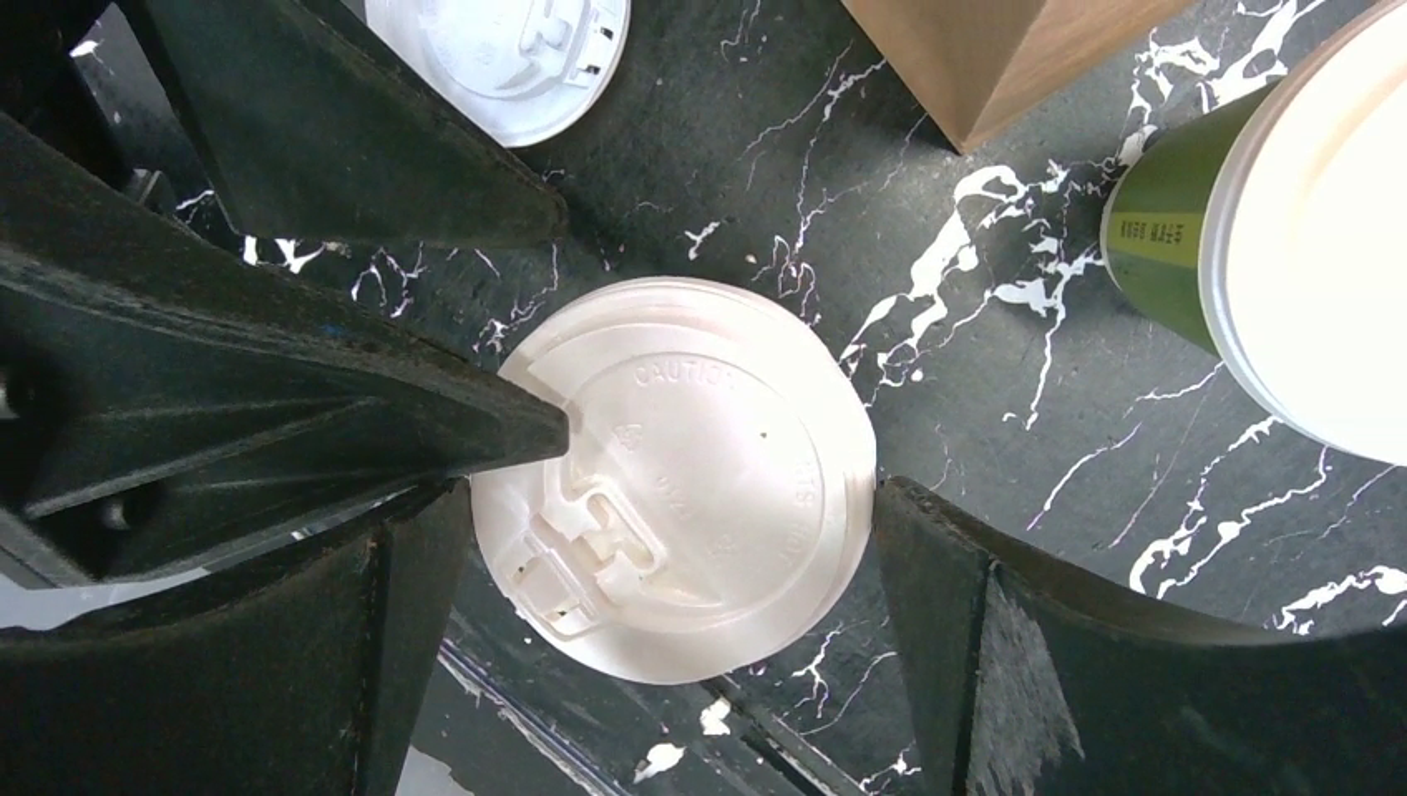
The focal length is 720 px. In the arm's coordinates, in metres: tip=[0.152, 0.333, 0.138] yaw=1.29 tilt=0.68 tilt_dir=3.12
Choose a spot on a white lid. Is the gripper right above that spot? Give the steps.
White lid: at (671, 543)
Where the gripper would land: (667, 490)
Gap right in the image ≈ 0.001 m
Gap up in the image ≈ -0.010 m
Image right, in the arm's axes = (cos(yaw), sin(yaw)) = (cos(1.29), sin(1.29)) = (0.277, 0.961)
Image up, in the arm's axes = (-sin(yaw), cos(yaw)) = (-0.961, 0.277)
Move = gap right * image right + gap up * image up = 0.001 * (0.277, 0.961) + (-0.010) * (-0.961, 0.277) = (0.010, -0.002) m
New position = tip + move = (0.152, 0.333) + (0.010, -0.002) = (0.162, 0.331) m
Distance to move = sqrt(0.010^2 + (-0.002)^2) = 0.010 m
Lined up (within 0.02 m)? 0.010 < 0.02, so yes
